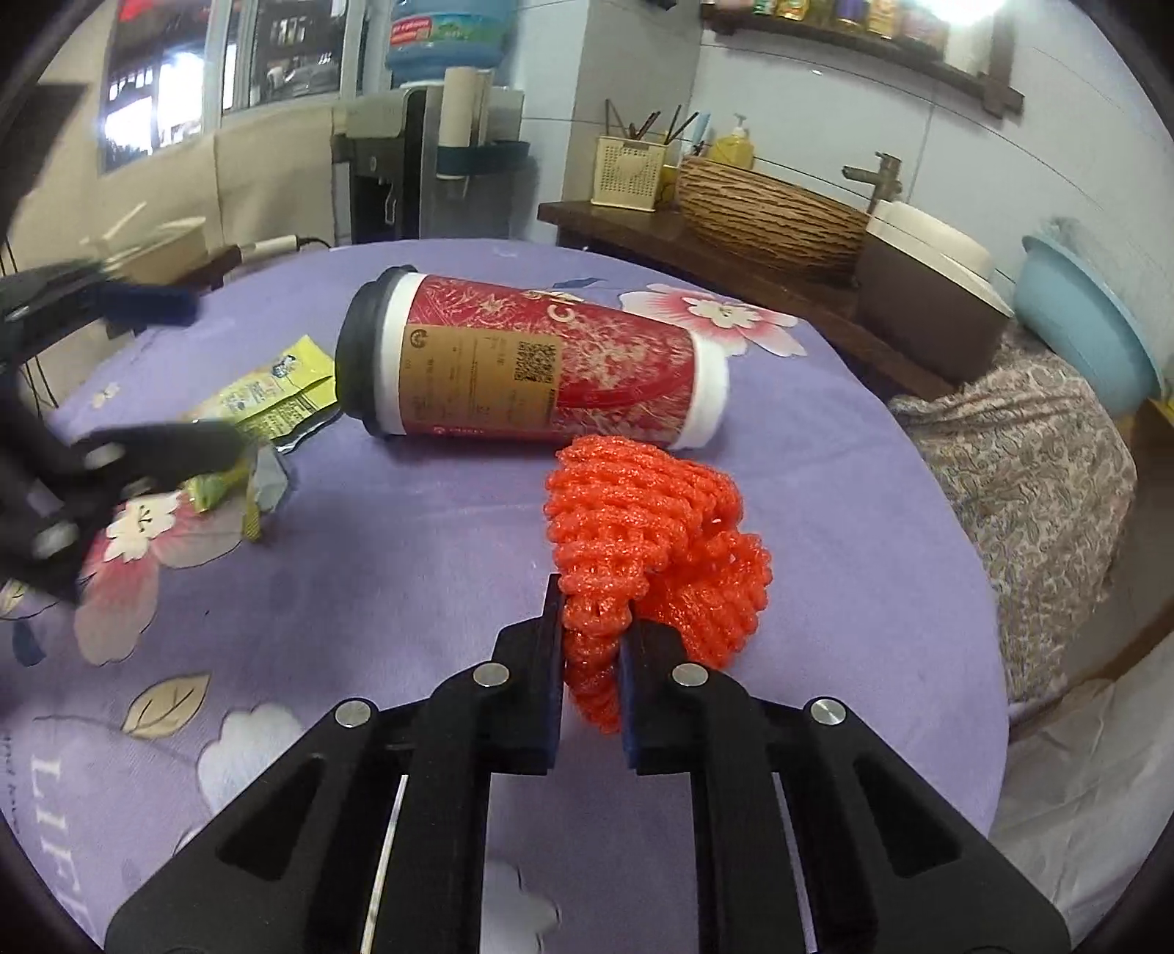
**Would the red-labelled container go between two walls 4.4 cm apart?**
nope

